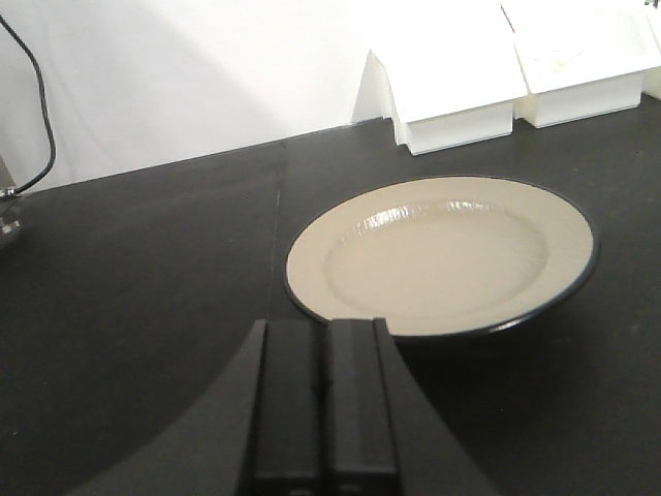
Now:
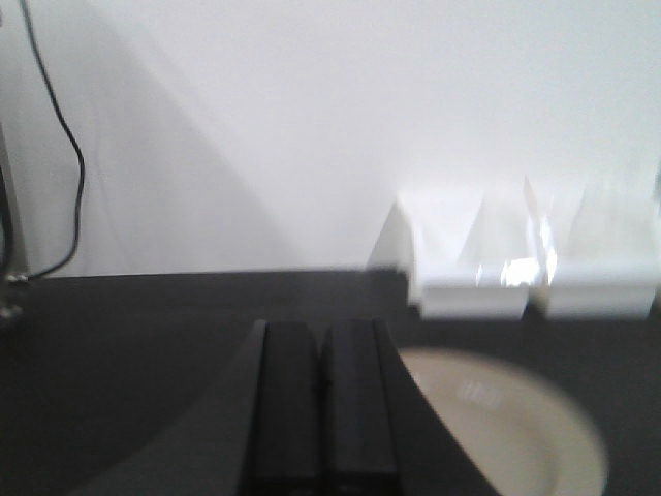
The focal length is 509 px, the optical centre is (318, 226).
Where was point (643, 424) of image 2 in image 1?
[634, 206]
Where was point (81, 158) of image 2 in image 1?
[33, 60]
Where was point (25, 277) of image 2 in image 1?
[13, 191]
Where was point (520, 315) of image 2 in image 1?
[507, 130]
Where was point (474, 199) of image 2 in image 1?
[452, 25]
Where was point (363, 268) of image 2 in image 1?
[348, 122]
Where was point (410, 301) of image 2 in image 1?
[398, 140]
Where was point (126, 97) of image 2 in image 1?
out of view
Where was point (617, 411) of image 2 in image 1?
[607, 200]
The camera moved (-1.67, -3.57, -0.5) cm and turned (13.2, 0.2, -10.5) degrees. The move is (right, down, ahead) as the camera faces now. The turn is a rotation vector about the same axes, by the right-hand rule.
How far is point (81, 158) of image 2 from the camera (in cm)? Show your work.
Same point in image 1: (33, 60)
Lens distortion: small
Without the rotation = (33, 60) rotated by (-13.2, -0.2, 10.5) degrees = (70, 136)
Shift in y = 136 - 158 = -22 px
Pixels from centre = 136 - 226 = -90 px
Depth = (focal length * move down - pixels from centre * move ahead) / shift = (509 * (-3.57) - (-90) * (-0.5)) / (-22) = (-1817.13 - 45) / (-22) = -1862.13 / (-22) = 84.6 cm
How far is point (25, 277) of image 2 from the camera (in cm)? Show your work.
Same point in image 1: (13, 191)
Lens distortion: small
Without the rotation = (13, 191) rotated by (-13.2, -0.2, 10.5) degrees = (12, 253)
Shift in y = 253 - 277 = -24 px
Pixels from centre = 253 - 226 = 27 px
Depth = (focal length * move down - pixels from centre * move ahead) / shift = (509 * (-3.57) - 27 * (-0.5)) / (-24) = (-1817.13 - (-13.5)) / (-24) = -1803.63 / (-24) = 75.2 cm
